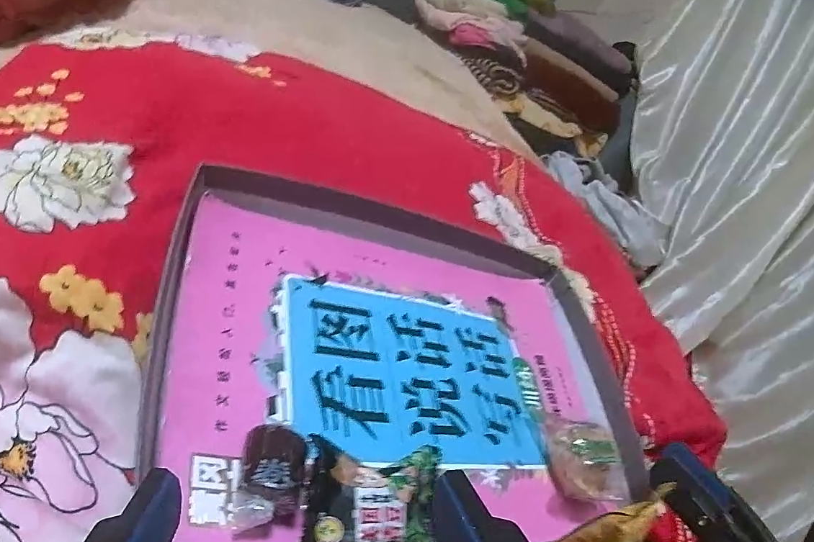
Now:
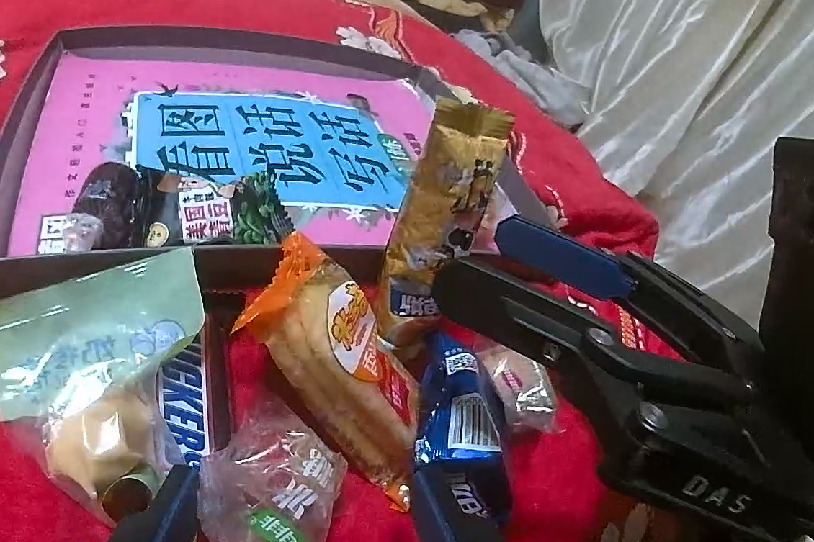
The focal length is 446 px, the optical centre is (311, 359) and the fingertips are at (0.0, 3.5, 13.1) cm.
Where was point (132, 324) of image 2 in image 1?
out of view
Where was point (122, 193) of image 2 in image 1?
[297, 479]
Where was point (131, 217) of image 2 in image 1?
[304, 504]
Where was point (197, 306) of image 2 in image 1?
out of view
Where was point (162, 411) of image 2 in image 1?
out of view
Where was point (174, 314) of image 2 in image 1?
out of view
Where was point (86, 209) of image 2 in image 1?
[261, 493]
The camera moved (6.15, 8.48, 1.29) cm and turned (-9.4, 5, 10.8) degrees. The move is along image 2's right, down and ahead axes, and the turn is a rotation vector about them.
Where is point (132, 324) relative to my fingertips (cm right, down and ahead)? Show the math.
In image 1: out of view, so can't triangulate
Depth by eye ~ 13.2 cm
Right of the camera ~ -5.6 cm
Down from the camera ~ -1.1 cm
Offset = (right, down, depth) - fingertips = (-5.6, -1.1, 13.2) - (0.0, 3.5, 13.1) = (-5.6, -4.6, 0.1) cm
If I closed now, would that point be between the fingertips? no
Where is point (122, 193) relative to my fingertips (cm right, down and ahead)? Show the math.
In image 1: (297, 479)
Lens distortion: too large to triangulate
Depth by eye ~ 15.6 cm
Right of the camera ~ -7.5 cm
Down from the camera ~ -6.5 cm
Offset = (right, down, depth) - fingertips = (-7.5, -6.5, 15.6) - (0.0, 3.5, 13.1) = (-7.5, -10.0, 2.5) cm
If I closed now, would that point be between the fingertips? no
